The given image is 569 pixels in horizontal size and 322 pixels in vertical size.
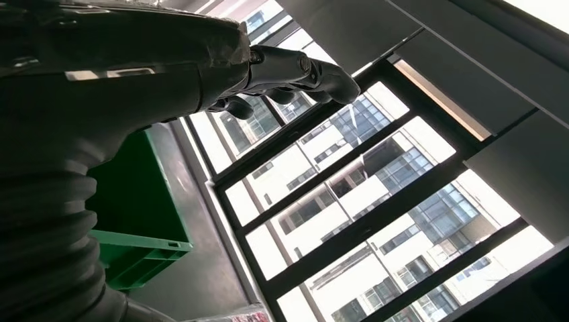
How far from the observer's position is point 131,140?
1.957ft
